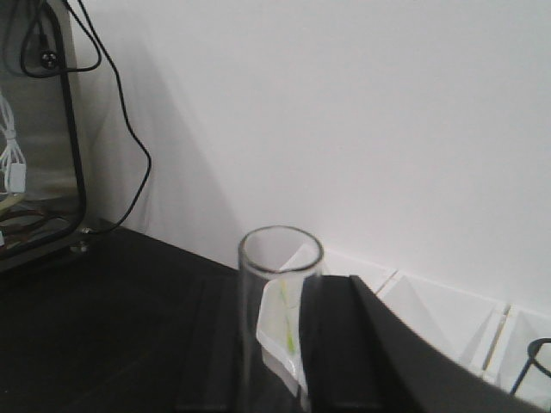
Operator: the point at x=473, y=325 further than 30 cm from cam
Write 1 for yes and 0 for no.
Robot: 1
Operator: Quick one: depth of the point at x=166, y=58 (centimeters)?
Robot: 89.1 cm
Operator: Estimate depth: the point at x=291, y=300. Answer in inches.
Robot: 4.1 in
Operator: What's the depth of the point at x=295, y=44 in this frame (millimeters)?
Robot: 713 mm
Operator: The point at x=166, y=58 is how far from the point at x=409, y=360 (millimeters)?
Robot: 907 mm
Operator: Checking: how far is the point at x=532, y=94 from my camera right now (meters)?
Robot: 0.540 m
